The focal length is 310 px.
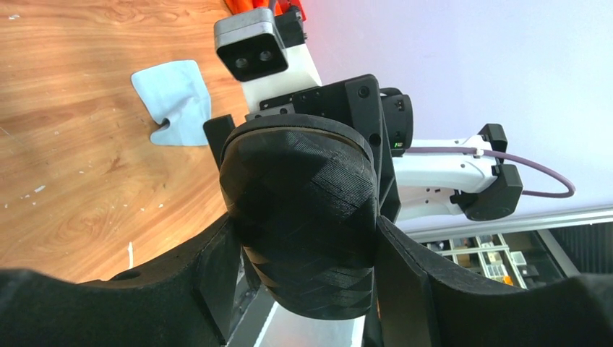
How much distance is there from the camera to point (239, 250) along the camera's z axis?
0.124 metres

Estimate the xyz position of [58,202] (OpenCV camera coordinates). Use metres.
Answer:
(-0.226, 0.022, 0.274)

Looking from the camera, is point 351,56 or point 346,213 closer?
point 346,213

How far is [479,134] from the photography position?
408 mm

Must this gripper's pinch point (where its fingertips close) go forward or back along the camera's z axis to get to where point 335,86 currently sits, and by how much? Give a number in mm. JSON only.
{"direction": "forward", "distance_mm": 68}

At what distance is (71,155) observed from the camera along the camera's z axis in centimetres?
29.1

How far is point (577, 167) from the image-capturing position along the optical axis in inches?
28.87

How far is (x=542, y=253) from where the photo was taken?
4.259 m

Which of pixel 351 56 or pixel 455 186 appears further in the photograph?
pixel 351 56

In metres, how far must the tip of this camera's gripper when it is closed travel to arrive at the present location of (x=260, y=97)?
0.127

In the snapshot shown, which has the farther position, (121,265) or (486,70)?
(486,70)

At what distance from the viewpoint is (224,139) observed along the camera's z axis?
0.736ft

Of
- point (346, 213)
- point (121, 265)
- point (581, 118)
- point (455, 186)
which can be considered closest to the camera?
point (346, 213)

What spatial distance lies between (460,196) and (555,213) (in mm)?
535

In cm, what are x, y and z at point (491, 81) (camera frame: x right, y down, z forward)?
(41.1, -21.9, 71.0)

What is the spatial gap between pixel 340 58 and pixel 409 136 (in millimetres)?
540

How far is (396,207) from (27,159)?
0.307m

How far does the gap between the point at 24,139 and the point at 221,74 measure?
0.336 m

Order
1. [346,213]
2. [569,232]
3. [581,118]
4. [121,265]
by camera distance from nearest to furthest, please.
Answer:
1. [346,213]
2. [121,265]
3. [581,118]
4. [569,232]

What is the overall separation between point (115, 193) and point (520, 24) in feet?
2.622

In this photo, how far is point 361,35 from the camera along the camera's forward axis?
2.442ft

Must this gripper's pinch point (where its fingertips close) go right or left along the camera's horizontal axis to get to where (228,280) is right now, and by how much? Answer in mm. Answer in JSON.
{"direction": "left", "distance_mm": 28}

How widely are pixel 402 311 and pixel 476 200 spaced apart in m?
0.380

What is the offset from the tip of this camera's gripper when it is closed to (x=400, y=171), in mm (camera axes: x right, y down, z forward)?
(105, -24, 222)

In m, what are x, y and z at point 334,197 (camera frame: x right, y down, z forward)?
(0.008, 0.007, 0.109)

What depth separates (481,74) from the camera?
27.96 inches

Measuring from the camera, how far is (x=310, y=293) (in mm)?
141
